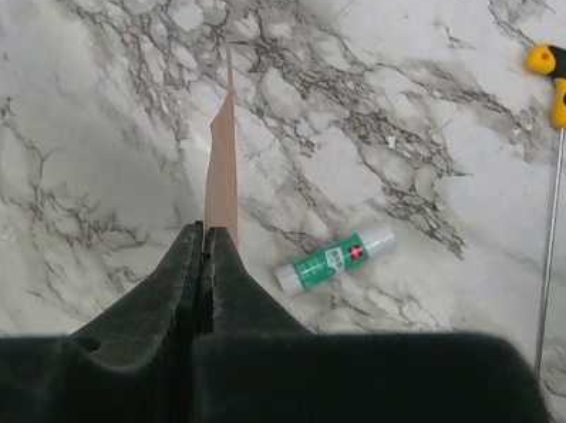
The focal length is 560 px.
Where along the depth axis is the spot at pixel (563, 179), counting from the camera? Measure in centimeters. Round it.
Looks like 40 centimeters.
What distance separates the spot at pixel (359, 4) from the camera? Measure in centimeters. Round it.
Approximately 40 centimeters.
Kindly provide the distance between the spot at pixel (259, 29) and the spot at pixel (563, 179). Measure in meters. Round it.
My estimate is 0.24 meters.
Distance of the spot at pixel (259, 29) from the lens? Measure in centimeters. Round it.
Roughly 40 centimeters from the viewpoint.
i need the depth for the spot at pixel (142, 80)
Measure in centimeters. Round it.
Estimated at 39 centimeters.
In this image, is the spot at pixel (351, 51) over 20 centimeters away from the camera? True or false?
True.
